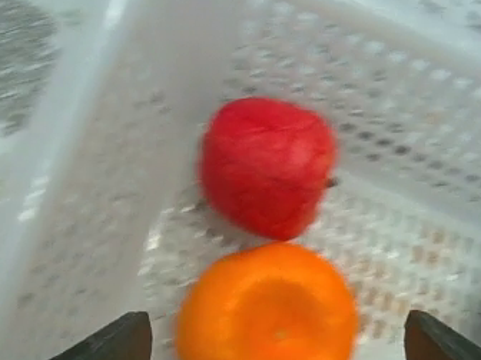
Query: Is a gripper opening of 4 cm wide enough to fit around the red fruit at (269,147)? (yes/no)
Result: no
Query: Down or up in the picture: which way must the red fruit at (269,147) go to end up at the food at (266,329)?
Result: down
